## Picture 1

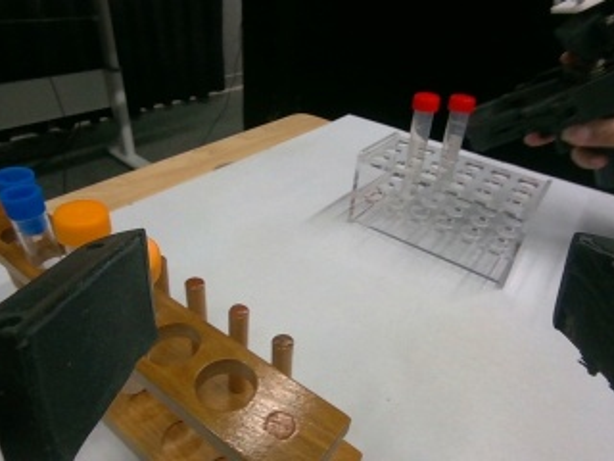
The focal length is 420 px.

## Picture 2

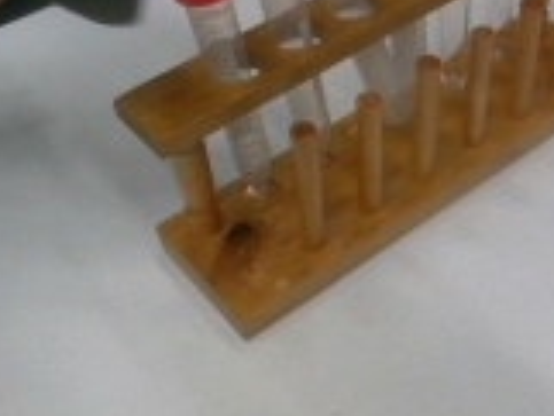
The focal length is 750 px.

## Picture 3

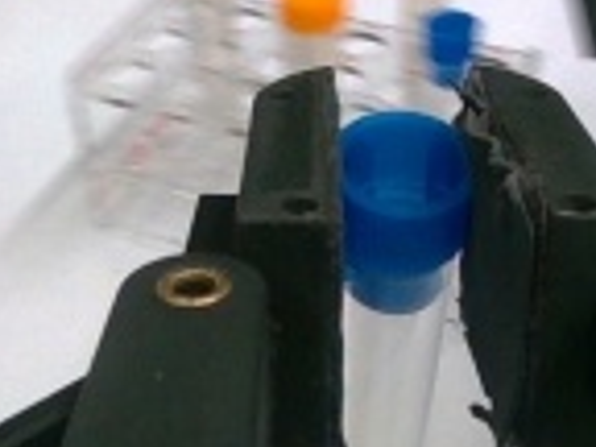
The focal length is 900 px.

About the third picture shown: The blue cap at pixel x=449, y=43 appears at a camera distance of 25.6 cm.
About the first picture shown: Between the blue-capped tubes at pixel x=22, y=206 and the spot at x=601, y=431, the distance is 33.3 cm.
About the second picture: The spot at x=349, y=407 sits 26.9 cm from the camera.
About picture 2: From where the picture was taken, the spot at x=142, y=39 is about 47.0 cm away.
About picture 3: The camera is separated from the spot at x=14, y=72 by 44.6 cm.
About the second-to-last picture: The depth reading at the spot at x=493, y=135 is 33.9 cm.
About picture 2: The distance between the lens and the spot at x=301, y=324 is 29.7 cm.
